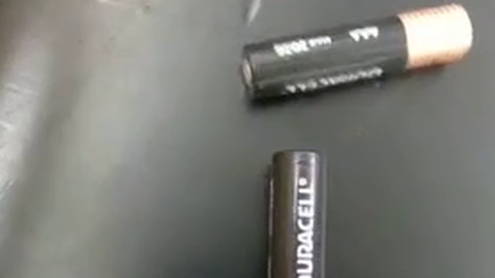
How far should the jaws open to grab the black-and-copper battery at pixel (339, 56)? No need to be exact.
Approximately 11mm
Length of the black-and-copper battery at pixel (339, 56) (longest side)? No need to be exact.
Approximately 46mm
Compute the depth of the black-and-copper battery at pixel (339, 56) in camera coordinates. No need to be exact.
Approximately 109mm
